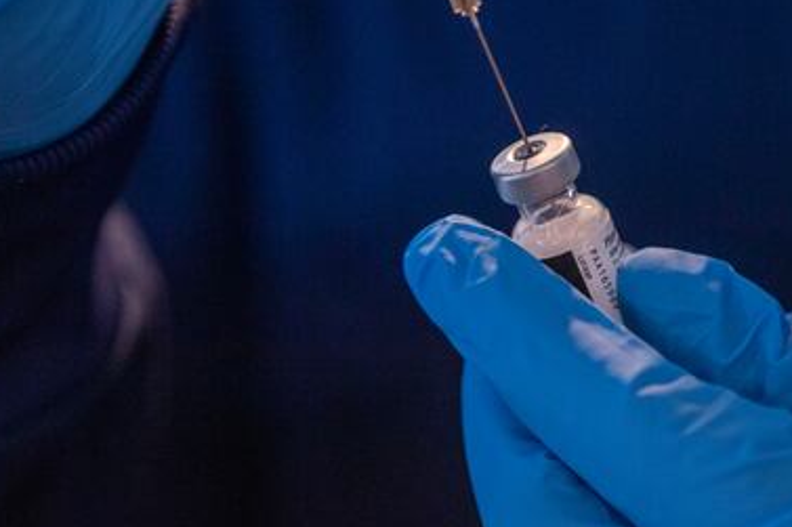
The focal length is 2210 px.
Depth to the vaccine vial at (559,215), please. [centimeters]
34.5 cm
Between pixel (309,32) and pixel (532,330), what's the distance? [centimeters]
10.5 cm
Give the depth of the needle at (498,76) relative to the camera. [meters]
0.346 m
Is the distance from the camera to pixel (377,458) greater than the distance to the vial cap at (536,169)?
yes
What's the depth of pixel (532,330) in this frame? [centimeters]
33.1 cm
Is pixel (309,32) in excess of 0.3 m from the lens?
yes
